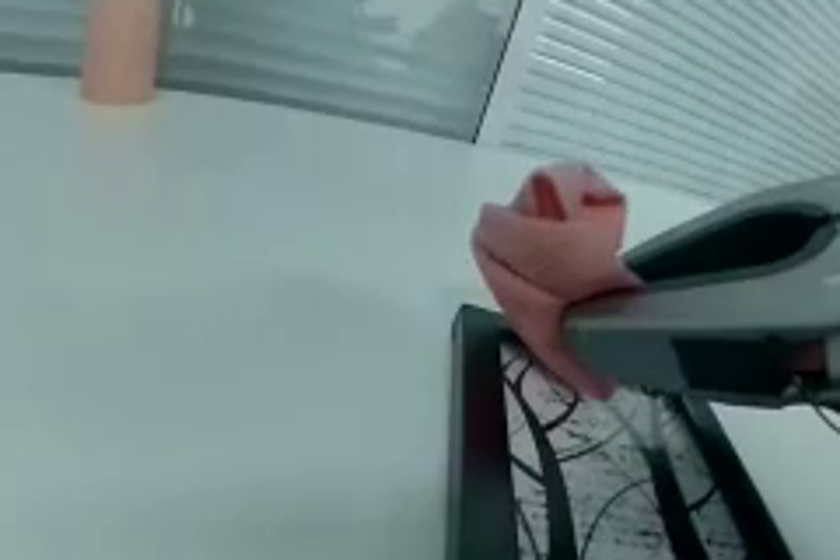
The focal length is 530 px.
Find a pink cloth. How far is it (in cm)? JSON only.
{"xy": [547, 253], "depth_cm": 17.0}
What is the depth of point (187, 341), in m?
0.163
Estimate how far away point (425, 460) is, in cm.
15.5
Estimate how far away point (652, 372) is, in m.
0.157
